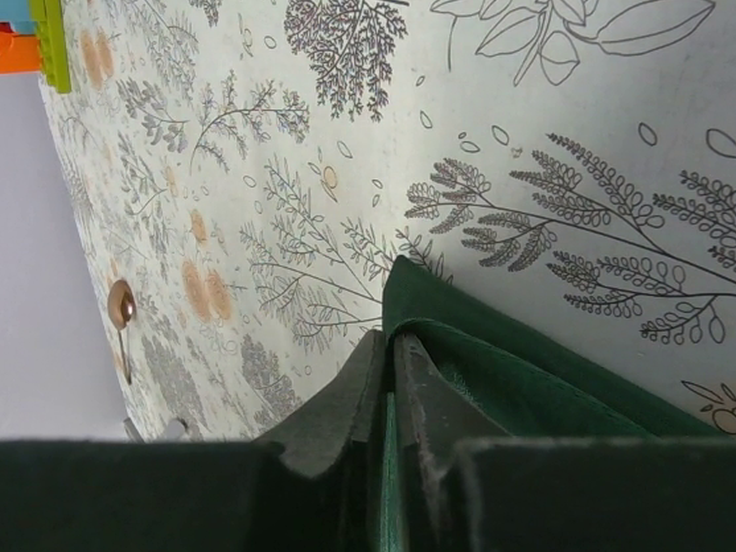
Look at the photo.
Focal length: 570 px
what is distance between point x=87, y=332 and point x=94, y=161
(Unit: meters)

0.342 m

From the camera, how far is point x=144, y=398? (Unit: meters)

0.615 m

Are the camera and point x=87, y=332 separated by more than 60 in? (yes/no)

No

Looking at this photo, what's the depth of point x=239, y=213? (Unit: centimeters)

26.0 cm

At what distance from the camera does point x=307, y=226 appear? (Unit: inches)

8.4 in

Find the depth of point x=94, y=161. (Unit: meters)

0.477 m

